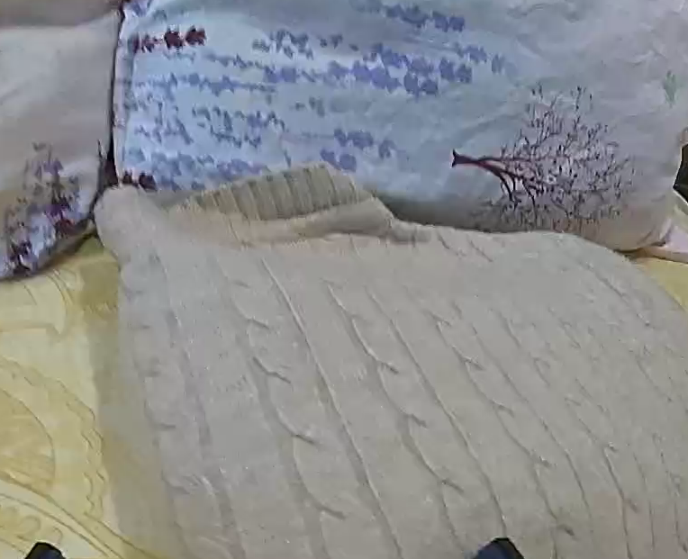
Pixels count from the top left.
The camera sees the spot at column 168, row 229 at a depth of 20 centimeters.
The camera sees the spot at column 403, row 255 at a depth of 22 centimeters.
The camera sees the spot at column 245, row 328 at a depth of 16 centimeters.
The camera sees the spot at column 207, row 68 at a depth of 21 centimeters.
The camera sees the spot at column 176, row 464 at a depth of 12 centimeters.
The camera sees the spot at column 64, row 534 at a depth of 13 centimeters.
